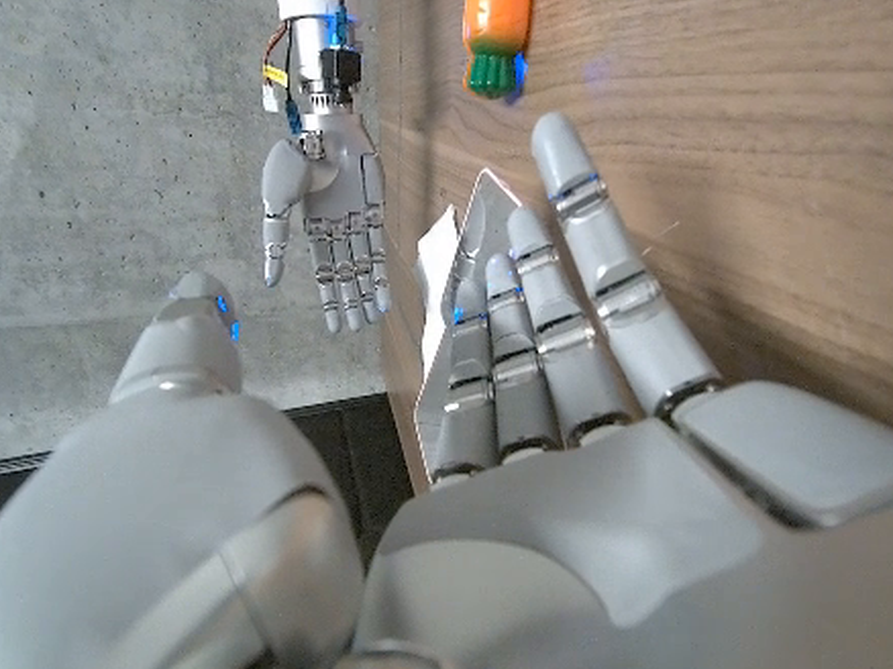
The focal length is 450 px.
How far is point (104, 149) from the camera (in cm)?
76.8
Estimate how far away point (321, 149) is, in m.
0.443
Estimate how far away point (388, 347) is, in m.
0.944
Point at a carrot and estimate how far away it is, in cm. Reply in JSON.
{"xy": [498, 7], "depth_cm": 26.4}
